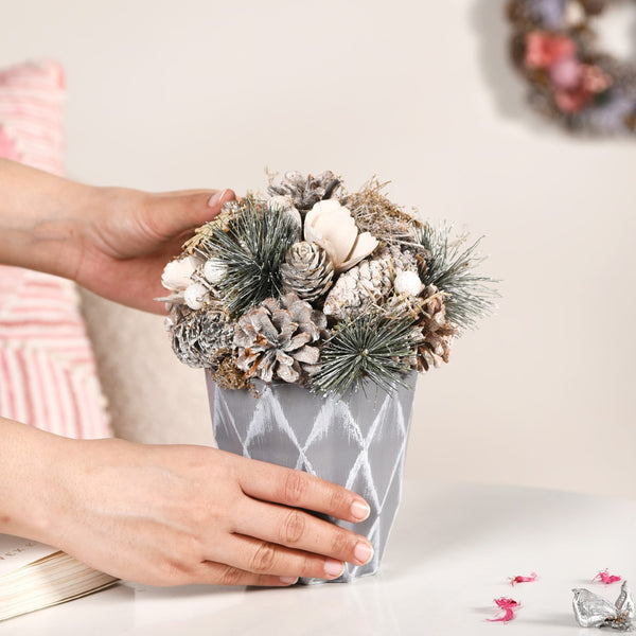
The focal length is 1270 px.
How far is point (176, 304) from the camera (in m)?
0.73
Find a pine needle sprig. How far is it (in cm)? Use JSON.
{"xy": [249, 254], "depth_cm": 68.5}
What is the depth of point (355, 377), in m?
0.68
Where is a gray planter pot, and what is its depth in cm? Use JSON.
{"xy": [325, 444], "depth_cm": 69.7}
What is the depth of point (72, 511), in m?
0.68
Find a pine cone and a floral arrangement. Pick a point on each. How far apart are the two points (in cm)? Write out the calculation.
Pine cone: pixel (280, 339), depth ≈ 66.9 cm
Floral arrangement: pixel (321, 289), depth ≈ 67.6 cm
Gap across the image ≈ 3.4 cm
Depth gap = 67.6 − 66.9 = 0.7 cm
Total distance = √(gap across the image² + depth gap²) = √(3.4² + 0.7²) = 3.5 cm
